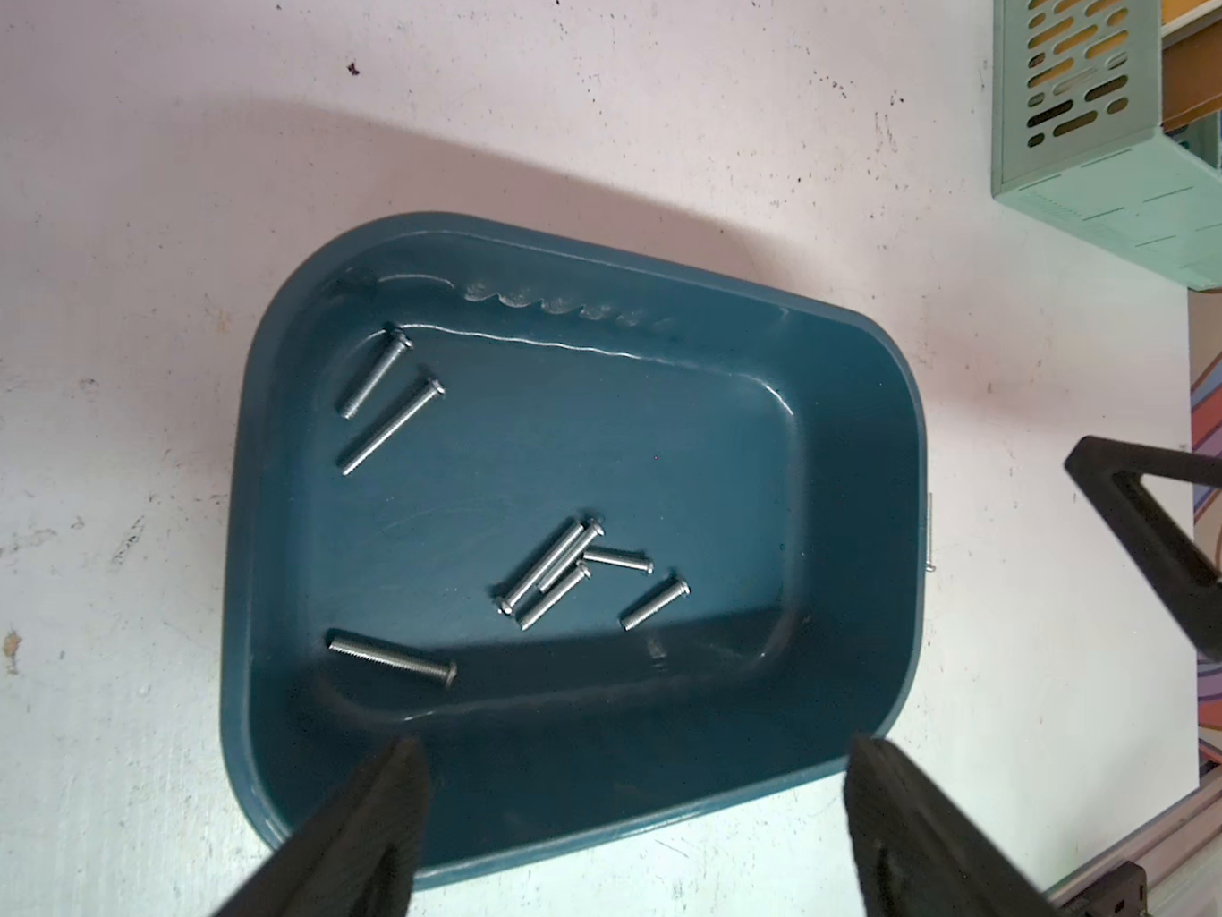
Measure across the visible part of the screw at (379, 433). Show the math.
Real size ≈ 4.2 cm
Opposite edges: (342, 465), (440, 382)
Size in pixels = √((440 − 342)² + (465 − 382)²) = 128 px
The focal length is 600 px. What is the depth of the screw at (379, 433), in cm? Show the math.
Depth = focal length × real size / size in pixels = 600 × 4.2 / 128 = 19.7 cm
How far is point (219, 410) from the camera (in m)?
0.188
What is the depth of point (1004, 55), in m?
0.394
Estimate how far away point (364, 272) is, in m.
0.161
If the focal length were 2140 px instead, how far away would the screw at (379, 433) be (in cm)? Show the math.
Depth = focal length × real size / size in pixels = 2140 × 4.2 / 128 = 70.2 cm
